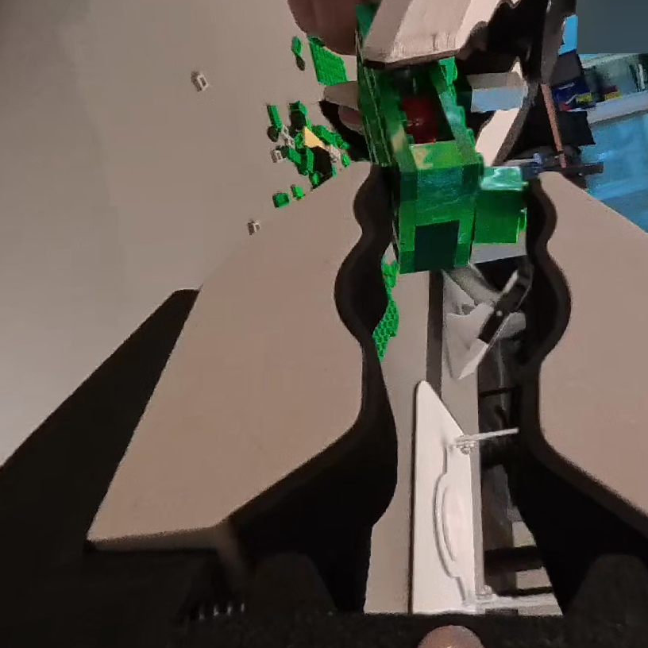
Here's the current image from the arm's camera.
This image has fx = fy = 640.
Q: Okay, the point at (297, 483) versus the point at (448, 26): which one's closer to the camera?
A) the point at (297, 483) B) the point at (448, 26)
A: A
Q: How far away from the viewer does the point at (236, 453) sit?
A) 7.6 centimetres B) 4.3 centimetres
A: A
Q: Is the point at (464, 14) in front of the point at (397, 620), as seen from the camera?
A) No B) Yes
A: A
